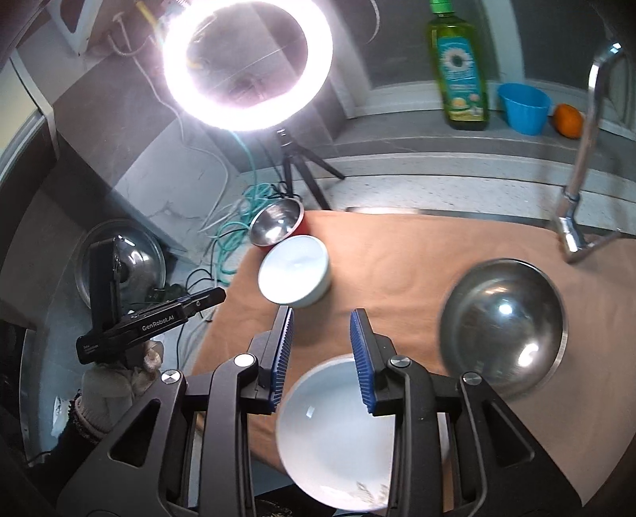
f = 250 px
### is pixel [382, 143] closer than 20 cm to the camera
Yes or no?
No

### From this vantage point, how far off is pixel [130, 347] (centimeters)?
15.3 cm

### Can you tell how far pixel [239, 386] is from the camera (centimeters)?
6.8 cm

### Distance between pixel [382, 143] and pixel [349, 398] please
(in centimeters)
44.6 cm

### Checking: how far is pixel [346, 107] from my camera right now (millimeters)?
512 mm

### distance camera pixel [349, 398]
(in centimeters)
25.7 cm

